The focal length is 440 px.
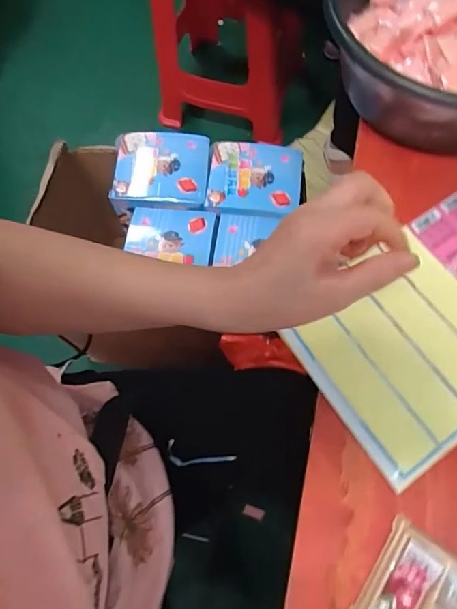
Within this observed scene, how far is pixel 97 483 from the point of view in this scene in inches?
12.37

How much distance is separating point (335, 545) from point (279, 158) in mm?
635

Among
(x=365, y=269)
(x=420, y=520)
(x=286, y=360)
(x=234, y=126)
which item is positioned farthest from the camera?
(x=234, y=126)

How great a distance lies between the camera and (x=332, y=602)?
1.016 ft

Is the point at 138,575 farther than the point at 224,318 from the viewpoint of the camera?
Yes

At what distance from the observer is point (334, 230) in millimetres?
275

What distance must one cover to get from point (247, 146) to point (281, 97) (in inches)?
16.14

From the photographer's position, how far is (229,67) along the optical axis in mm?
1471

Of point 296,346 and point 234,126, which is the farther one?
point 234,126

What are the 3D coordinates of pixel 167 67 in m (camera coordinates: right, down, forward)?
(-0.155, -0.631, 1.175)

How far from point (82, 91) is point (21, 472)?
75.11 inches

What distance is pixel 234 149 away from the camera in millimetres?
798

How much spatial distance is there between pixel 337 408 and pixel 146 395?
1.263 ft

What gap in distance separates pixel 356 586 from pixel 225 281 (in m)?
0.240

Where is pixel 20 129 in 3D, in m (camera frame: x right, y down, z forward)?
(-0.801, -0.685, 1.784)

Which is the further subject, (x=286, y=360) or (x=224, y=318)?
(x=286, y=360)

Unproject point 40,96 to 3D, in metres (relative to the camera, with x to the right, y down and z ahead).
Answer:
(-0.721, -0.813, 1.770)

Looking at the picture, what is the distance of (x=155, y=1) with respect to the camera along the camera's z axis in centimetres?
105.6

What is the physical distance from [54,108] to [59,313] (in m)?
1.751

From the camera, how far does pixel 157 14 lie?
1.082m

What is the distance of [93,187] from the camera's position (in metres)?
0.890

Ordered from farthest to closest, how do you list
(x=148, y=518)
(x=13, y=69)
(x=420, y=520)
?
(x=13, y=69) > (x=148, y=518) > (x=420, y=520)

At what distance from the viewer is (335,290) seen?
275 mm
